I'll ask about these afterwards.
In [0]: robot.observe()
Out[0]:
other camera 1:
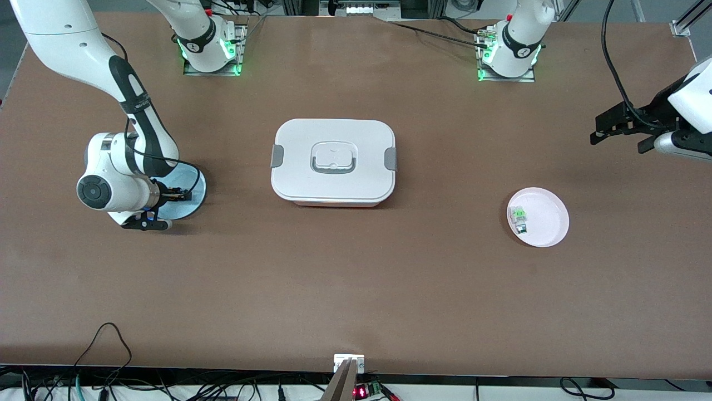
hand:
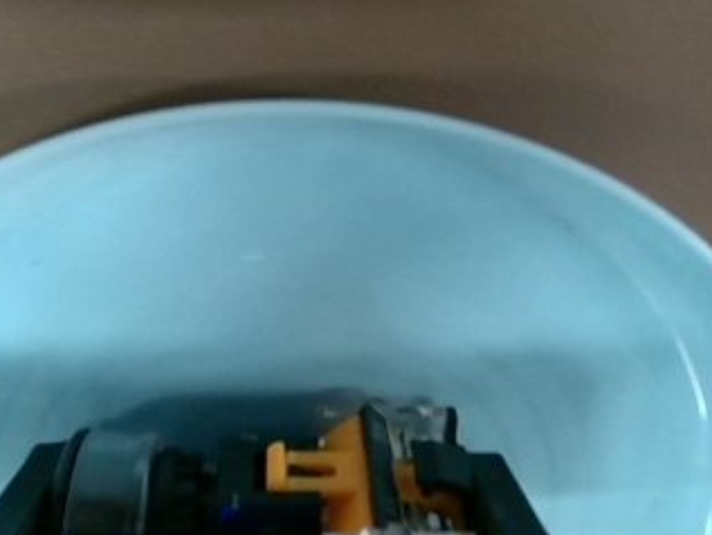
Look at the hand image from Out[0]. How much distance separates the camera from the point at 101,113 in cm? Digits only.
13.1
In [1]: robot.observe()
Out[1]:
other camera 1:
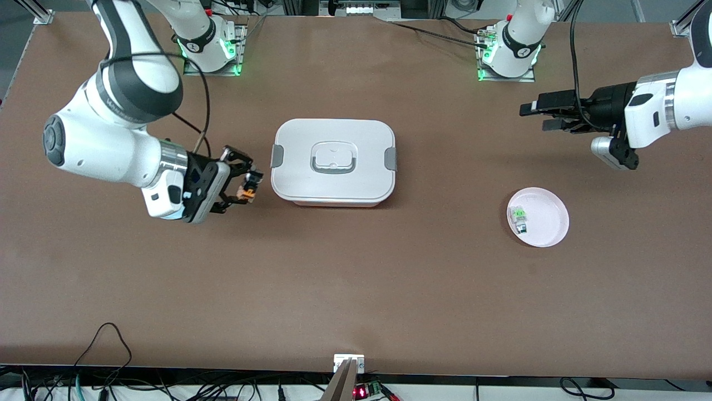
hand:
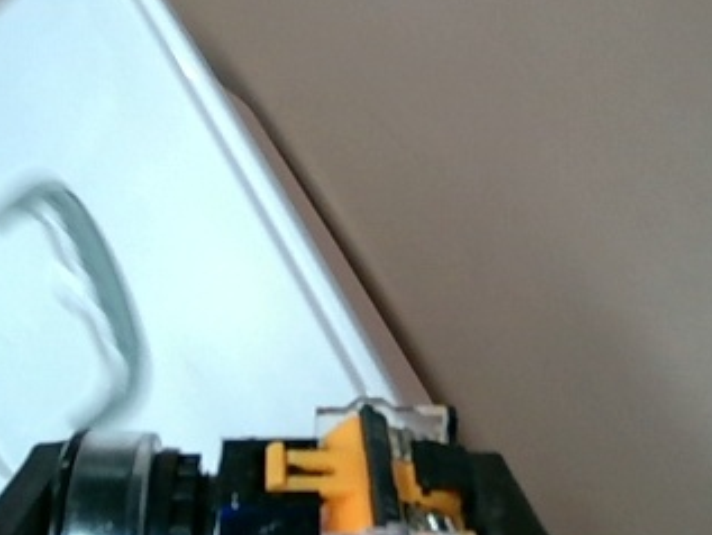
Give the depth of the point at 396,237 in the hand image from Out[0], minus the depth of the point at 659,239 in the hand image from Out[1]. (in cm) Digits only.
-27.8
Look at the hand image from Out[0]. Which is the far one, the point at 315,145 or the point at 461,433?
point at 461,433
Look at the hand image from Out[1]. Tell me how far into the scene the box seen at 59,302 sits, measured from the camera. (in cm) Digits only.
40.1
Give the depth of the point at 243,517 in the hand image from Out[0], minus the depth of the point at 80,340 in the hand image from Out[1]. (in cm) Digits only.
-25.1
